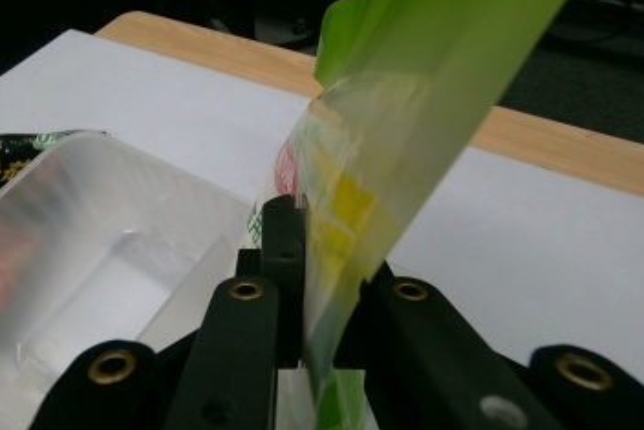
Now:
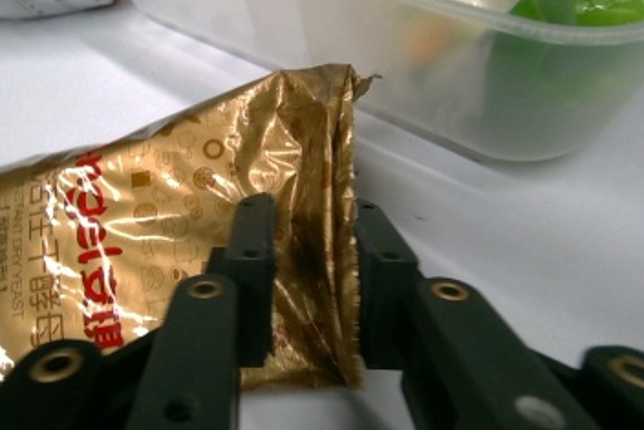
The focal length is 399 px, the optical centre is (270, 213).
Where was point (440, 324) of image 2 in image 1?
on the gripper
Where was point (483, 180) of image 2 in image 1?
out of view
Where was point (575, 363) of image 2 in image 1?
on the gripper
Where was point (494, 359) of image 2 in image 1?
on the gripper
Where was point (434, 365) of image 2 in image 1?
on the gripper
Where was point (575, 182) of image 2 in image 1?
out of view
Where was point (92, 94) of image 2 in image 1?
out of view
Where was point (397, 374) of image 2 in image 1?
on the gripper
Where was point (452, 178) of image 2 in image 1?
out of view
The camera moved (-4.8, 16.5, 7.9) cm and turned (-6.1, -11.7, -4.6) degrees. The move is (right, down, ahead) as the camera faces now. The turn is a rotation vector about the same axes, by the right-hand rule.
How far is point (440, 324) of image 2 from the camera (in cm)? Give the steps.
Same point in image 1: it moves with the camera, so can't triangulate
Depth by eye ≈ 6.0 cm
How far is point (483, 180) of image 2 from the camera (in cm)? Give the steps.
Same point in image 1: out of view, so can't triangulate
Depth by eye ≈ 11.8 cm
